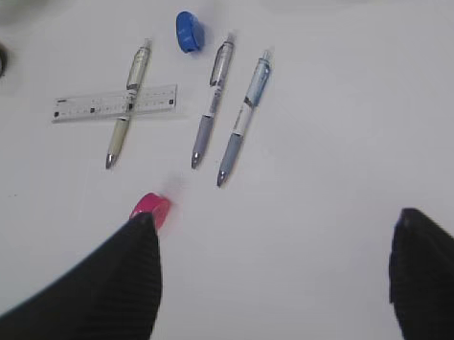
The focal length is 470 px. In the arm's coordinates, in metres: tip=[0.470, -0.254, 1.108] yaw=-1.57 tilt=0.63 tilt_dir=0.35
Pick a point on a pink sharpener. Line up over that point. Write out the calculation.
Pink sharpener: at (151, 206)
Going straight down, the gripper lands at: (351, 206)
Error right in the image ≈ -0.190 m
Error up in the image ≈ 0.003 m
Image right, in the arm's axes = (cos(yaw), sin(yaw)) = (cos(-1.57), sin(-1.57)) = (0.001, -1.000)
Image up, in the arm's axes = (-sin(yaw), cos(yaw)) = (1.000, 0.001)
Move = error right × image right + error up × image up = -0.190 × (0.001, -1.000) + 0.003 × (1.000, 0.001) = (0.003, 0.190) m
Target = tip + move = (0.470, -0.254) + (0.003, 0.190) = (0.473, -0.064) m
Length of the move = √(0.003² + 0.190²) = 0.190 m
Lined up before the move (within 0.02 m)? 0.190 ≥ 0.02, so no
